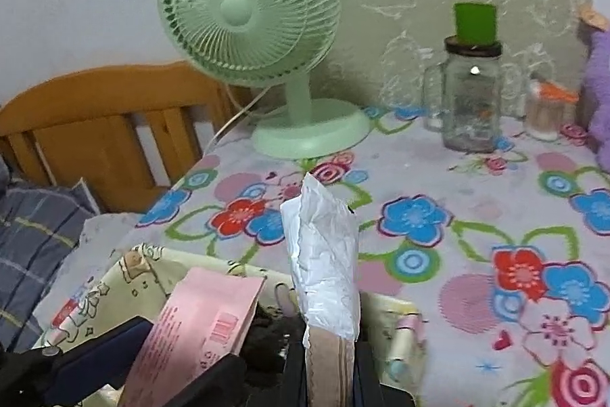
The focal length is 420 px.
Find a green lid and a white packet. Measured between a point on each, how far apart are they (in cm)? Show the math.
Green lid: at (474, 20), depth ≈ 40.8 cm
White packet: at (320, 225), depth ≈ 13.4 cm
Gap across the image ≈ 30.9 cm
Depth gap = 40.8 - 13.4 = 27.4 cm
Straight-line distance = √(gap across the image² + depth gap²) = √(30.9² + 27.4²) = 41.3 cm
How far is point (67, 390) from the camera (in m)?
0.121
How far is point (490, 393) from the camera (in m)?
0.260
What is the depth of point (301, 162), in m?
0.534
